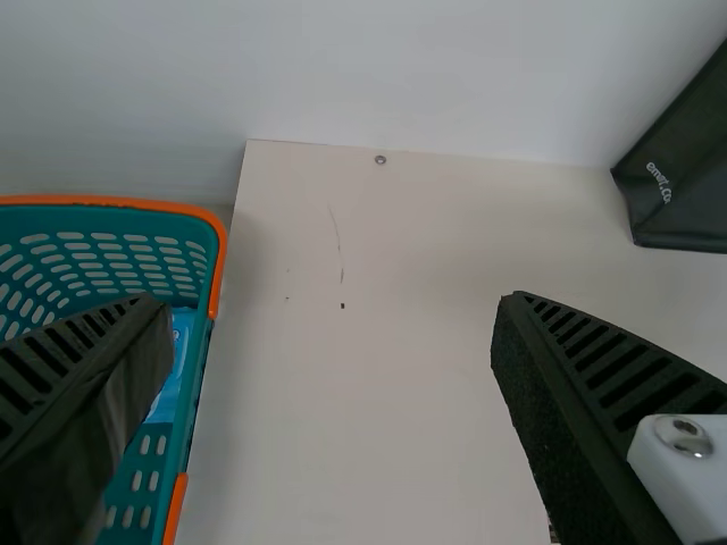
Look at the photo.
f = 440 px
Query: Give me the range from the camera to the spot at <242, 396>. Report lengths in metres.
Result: 0.407 m
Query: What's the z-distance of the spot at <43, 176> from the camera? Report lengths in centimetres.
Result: 61.4 cm
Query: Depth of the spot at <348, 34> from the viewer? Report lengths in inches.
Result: 17.4 in
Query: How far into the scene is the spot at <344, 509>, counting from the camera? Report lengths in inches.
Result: 14.5 in
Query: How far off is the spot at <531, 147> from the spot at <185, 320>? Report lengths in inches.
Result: 19.0 in
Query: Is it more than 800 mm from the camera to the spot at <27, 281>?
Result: Nope
